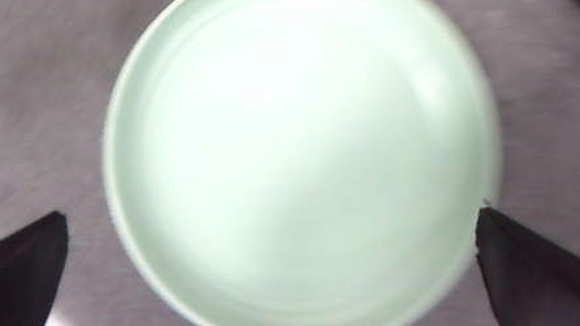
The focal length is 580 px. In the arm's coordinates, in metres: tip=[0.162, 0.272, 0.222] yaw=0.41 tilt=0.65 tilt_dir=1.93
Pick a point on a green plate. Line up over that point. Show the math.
Green plate: at (302, 139)
Going straight down, the gripper lands at: (255, 246)
Offset right in the image: about 0.024 m
Offset up in the image: about 0.058 m
Image right, in the arm's axes = (cos(yaw), sin(yaw)) = (cos(0.41), sin(0.41)) = (0.917, 0.399)
Image up, in the arm's axes = (-sin(yaw), cos(yaw)) = (-0.399, 0.917)
Move = offset right * image right + offset up * image up = 0.024 * (0.917, 0.399) + 0.058 * (-0.399, 0.917) = (-0.001, 0.063) m
Goal = tip + move = (0.162, 0.272) + (-0.001, 0.063) = (0.161, 0.335) m
Length of the move = sqrt((-0.001)^2 + 0.063^2) = 0.063 m
Already lined up (within 0.02 m)? 0.063 >= 0.02, so no
